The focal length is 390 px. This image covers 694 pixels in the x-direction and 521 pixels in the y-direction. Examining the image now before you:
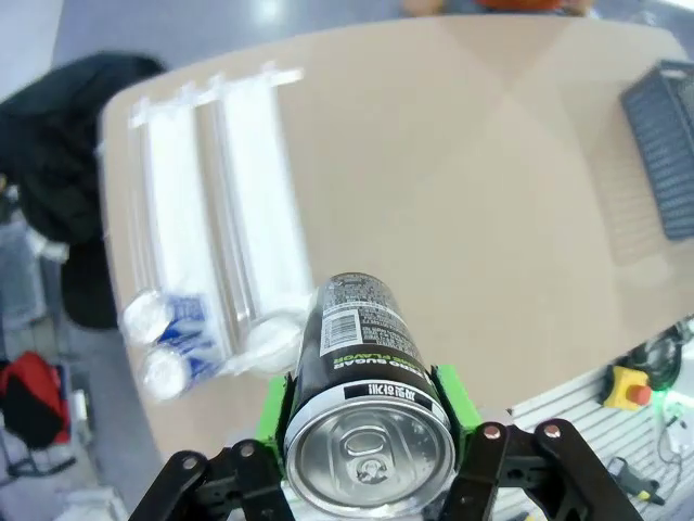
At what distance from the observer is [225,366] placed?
18.16 inches

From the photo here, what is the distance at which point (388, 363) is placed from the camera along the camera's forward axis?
0.394 ft

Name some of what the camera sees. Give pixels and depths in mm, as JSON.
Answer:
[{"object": "black can", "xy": [361, 326], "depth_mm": 146}, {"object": "dispenser", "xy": [218, 206], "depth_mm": 479}, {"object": "bench", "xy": [455, 163], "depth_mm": 505}]

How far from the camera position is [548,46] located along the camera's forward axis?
530 mm

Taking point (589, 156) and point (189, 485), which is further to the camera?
point (589, 156)

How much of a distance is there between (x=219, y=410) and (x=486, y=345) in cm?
35.8

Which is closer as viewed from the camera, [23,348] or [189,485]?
[189,485]

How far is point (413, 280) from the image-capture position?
1.613 ft

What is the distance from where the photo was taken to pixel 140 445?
4.269ft

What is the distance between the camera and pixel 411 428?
0.106 meters

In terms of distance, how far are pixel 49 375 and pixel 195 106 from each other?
1.253 m

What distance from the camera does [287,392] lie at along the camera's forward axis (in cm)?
13.8

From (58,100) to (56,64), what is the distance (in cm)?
134.5

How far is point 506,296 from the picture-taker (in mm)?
498

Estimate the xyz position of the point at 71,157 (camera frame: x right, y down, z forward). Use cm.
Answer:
(-66.6, -28.9, 71.8)

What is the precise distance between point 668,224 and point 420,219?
447 millimetres

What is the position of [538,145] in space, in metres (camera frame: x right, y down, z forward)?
(0.272, -0.201, 0.515)

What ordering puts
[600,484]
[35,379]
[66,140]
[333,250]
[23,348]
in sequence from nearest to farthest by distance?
[600,484] → [333,250] → [66,140] → [35,379] → [23,348]
